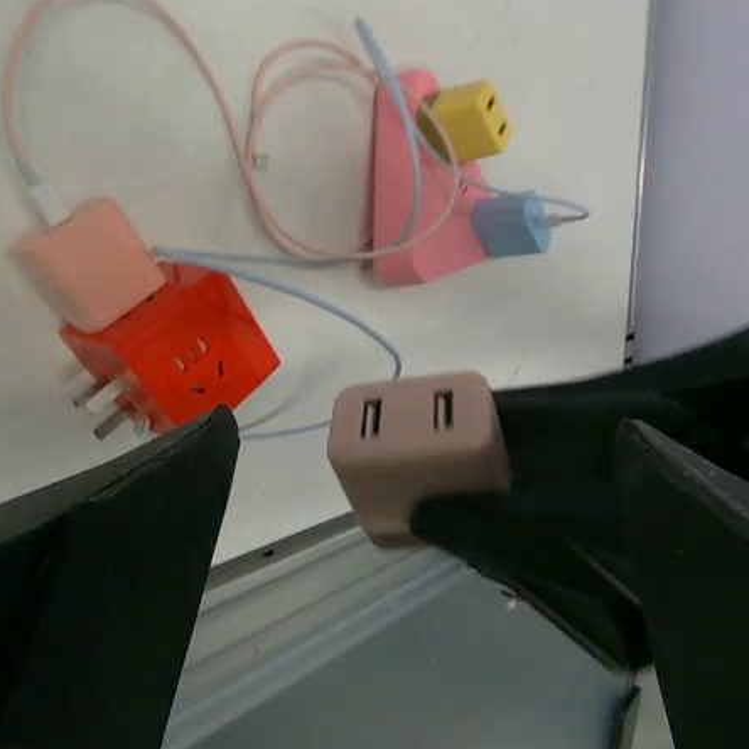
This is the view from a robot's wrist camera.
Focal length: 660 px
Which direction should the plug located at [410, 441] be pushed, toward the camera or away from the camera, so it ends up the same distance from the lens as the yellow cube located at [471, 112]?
Away from the camera.
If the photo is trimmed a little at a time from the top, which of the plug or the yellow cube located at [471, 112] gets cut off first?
The yellow cube.
